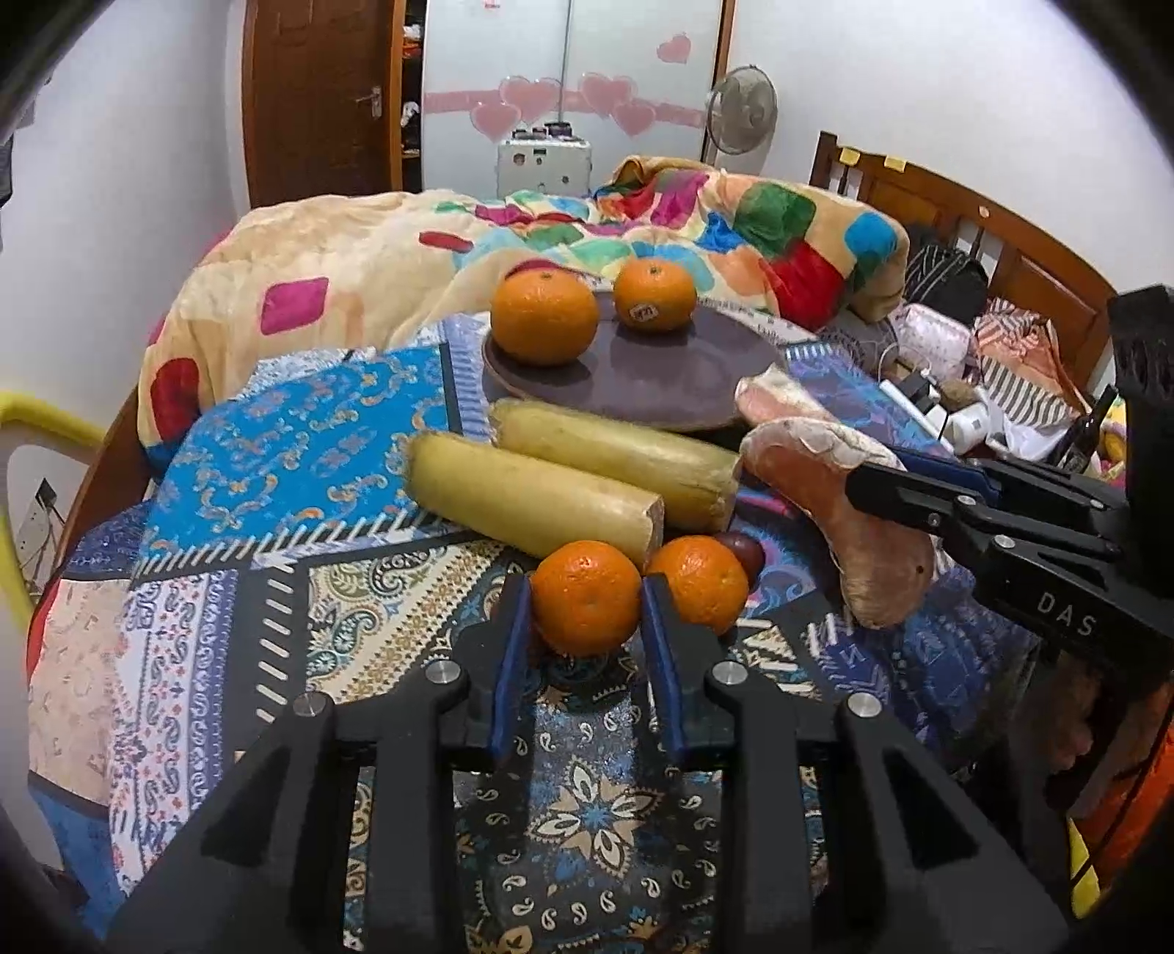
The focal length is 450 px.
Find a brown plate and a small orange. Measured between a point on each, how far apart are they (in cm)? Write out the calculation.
Brown plate: at (674, 382), depth ≈ 27.5 cm
Small orange: at (585, 591), depth ≈ 11.7 cm
Difference across the image ≈ 10.3 cm
Depth difference = 27.5 - 11.7 = 15.8 cm
Straight-line distance = √(difference across the image² + depth difference²) = √(10.3² + 15.8²) = 18.9 cm
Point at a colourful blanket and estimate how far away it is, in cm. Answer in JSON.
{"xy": [328, 269], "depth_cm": 46.9}
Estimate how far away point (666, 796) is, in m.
0.108
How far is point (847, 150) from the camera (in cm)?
111.4
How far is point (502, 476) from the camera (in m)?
0.167
